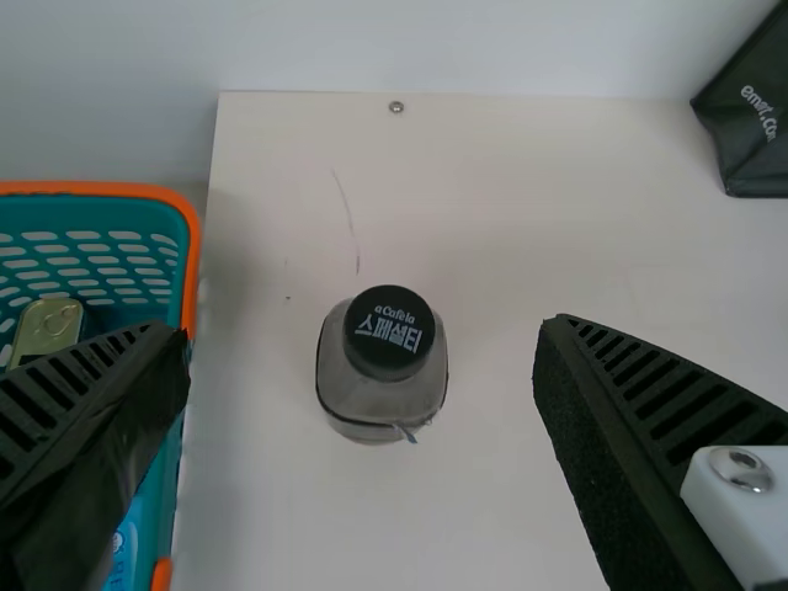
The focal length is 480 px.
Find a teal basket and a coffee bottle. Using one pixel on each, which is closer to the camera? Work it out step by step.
Teal basket: at (182, 253), depth ≈ 32.0 cm
Coffee bottle: at (379, 392), depth ≈ 21.1 cm
Comparison: 21.1 < 32.0
Closer to the camera: coffee bottle
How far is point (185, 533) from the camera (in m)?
0.306
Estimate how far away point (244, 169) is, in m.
0.421
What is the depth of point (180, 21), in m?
0.387
